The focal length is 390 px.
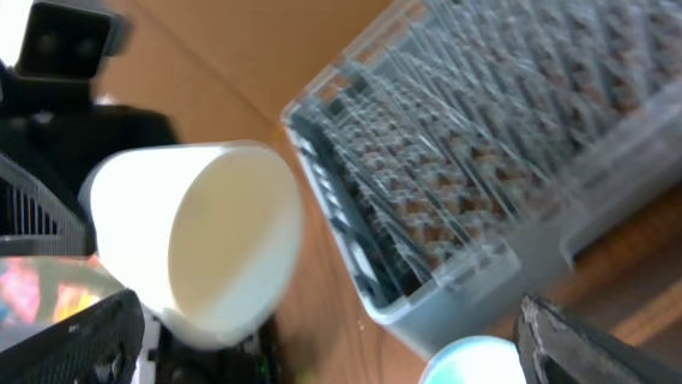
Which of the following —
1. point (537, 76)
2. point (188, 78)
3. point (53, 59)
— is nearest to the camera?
point (53, 59)

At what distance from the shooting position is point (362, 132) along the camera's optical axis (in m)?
0.68

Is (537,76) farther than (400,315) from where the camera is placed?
Yes

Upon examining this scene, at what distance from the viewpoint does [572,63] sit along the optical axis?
1.572 ft

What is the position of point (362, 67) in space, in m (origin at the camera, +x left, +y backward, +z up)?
(-0.039, -0.709, 0.227)

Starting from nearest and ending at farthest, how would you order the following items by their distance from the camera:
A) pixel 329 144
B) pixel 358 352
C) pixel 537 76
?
pixel 358 352 < pixel 537 76 < pixel 329 144

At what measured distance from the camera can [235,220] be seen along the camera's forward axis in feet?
0.47

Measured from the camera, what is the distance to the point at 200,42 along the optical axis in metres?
0.78

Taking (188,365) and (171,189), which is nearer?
(171,189)

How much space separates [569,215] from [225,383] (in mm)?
417

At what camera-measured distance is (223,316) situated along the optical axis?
0.14 m

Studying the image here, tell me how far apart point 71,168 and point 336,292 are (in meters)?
0.39

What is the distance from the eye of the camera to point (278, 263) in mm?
158

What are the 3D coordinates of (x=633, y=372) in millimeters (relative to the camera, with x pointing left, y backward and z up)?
(-46, -63, -28)

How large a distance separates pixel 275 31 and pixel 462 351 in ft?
2.32

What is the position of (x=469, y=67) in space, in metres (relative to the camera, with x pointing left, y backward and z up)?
(-0.194, -0.594, 0.189)

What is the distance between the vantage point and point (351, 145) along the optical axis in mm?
678

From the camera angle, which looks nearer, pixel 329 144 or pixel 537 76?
pixel 537 76

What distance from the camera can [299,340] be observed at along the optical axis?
0.53 meters

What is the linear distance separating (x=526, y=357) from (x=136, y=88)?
882 millimetres

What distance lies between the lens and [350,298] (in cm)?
51.5

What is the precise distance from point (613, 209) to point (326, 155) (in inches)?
18.17

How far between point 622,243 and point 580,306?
6.8cm
